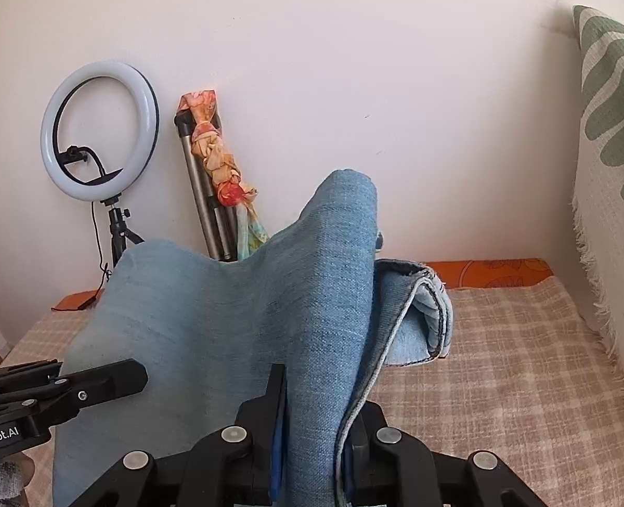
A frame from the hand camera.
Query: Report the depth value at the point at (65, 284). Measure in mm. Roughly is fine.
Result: 734 mm.
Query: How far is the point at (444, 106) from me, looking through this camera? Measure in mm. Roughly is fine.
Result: 377 mm.
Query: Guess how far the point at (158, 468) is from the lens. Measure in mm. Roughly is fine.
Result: 60 mm.
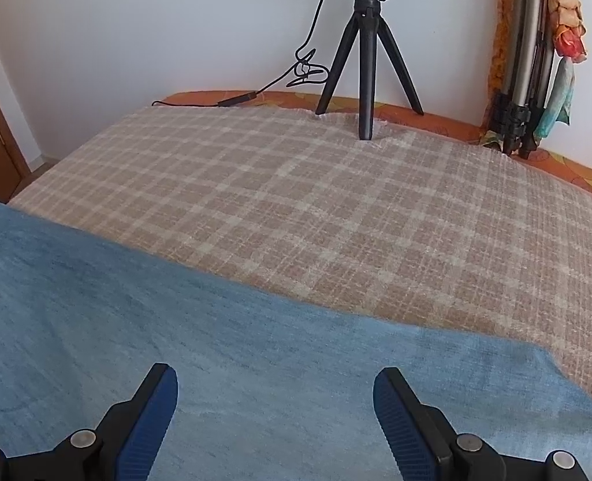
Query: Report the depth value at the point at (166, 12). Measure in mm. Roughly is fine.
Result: 582 mm.
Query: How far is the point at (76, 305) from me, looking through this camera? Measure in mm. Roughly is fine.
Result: 258 mm.
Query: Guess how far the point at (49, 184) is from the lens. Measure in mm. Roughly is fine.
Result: 473 mm.
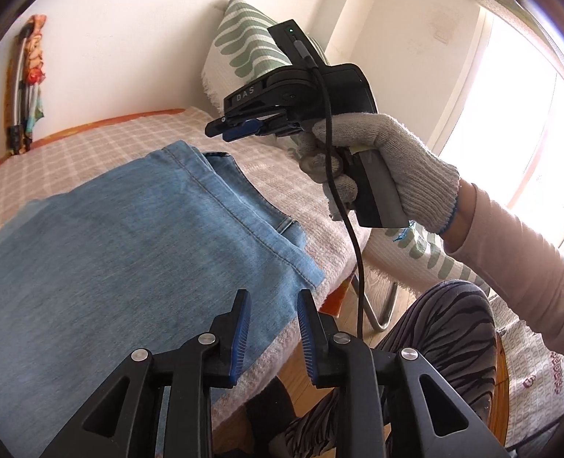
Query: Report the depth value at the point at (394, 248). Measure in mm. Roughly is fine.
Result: 436 mm.
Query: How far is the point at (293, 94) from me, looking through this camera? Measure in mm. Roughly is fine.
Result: 146 mm.
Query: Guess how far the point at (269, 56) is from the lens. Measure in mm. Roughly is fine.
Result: 472 mm.
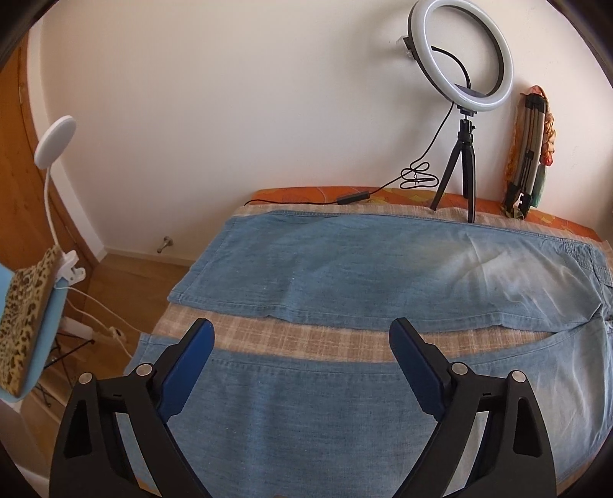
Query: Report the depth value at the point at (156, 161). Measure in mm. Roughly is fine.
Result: 616 mm.
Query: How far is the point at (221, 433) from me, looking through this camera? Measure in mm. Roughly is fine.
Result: 183 mm.
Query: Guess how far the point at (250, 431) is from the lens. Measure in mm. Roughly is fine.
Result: 183 mm.
